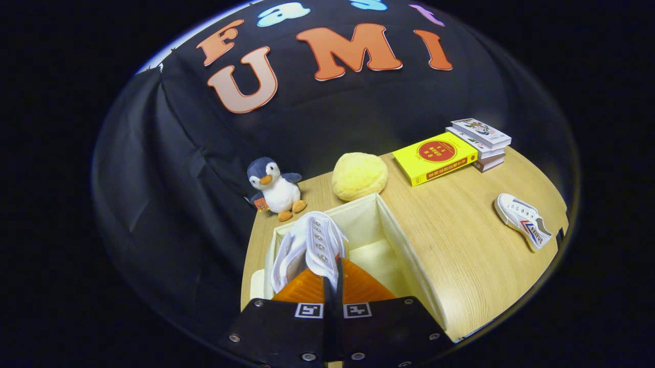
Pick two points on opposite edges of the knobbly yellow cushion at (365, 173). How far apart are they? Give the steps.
Real size: about 15.7 cm
Edge pixels: (331, 180), (387, 169)
Apparent size = sqrt((387 - 331)^2 + (180 - 169)^2) = 57 px
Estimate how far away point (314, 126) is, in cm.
63.2
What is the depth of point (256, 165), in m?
0.440
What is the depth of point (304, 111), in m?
0.582
